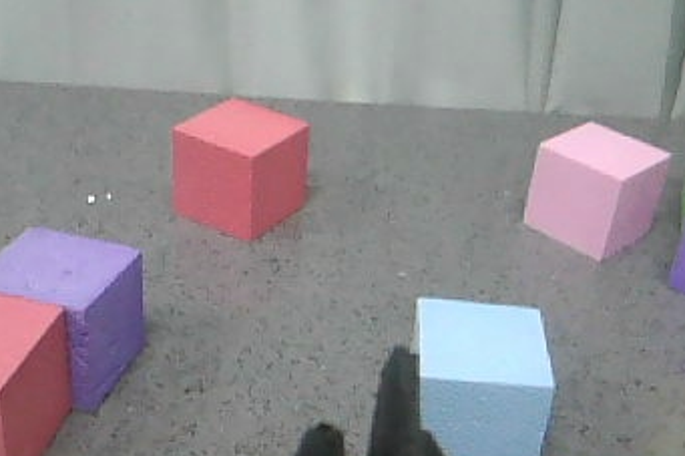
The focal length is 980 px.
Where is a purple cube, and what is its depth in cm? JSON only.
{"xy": [89, 278], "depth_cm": 46.0}
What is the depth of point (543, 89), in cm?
81.9
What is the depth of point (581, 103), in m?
0.827
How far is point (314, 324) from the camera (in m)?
0.546
